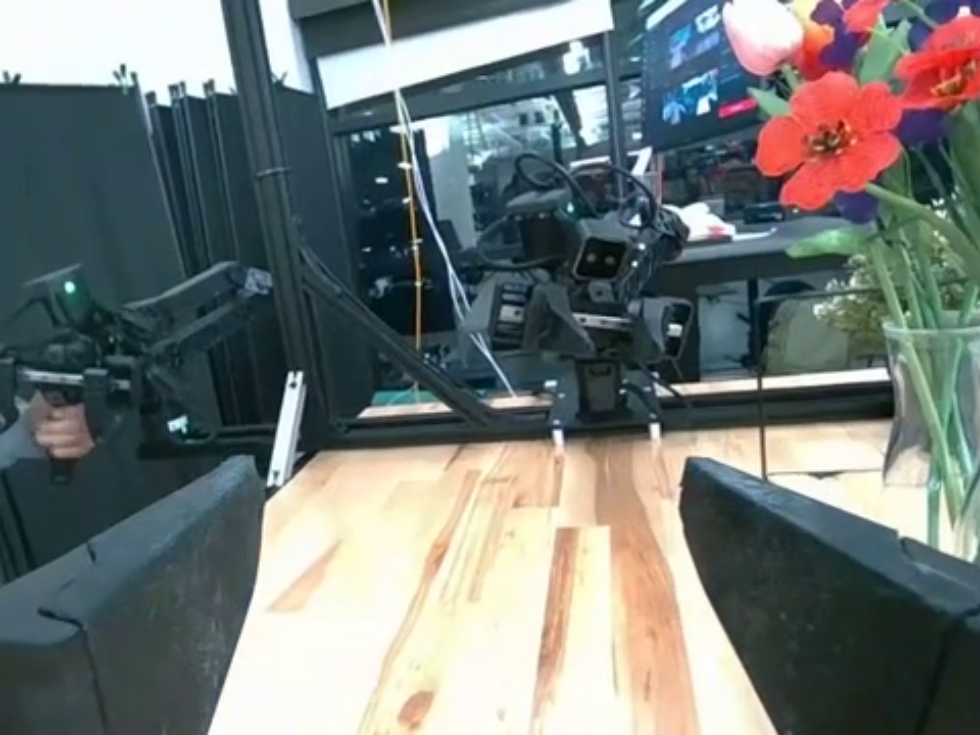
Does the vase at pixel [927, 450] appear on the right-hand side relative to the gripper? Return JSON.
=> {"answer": true}
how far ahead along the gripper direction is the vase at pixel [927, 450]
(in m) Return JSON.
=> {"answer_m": 0.185}
